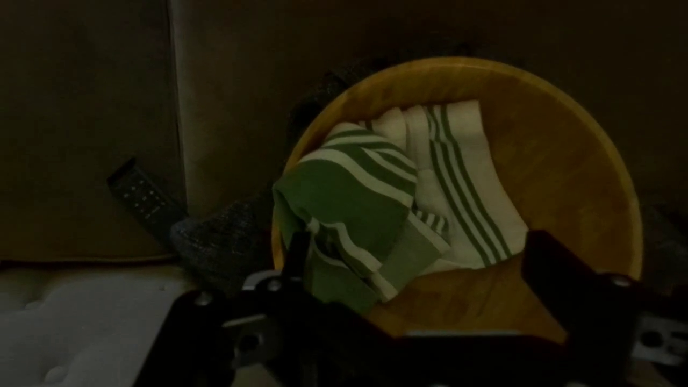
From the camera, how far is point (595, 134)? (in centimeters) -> 29.7
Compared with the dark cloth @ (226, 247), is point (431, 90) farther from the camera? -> Nope
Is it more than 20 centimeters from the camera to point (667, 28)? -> Yep
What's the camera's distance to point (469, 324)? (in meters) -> 0.385
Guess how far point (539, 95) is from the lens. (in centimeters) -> 30.8
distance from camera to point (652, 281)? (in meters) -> 0.474
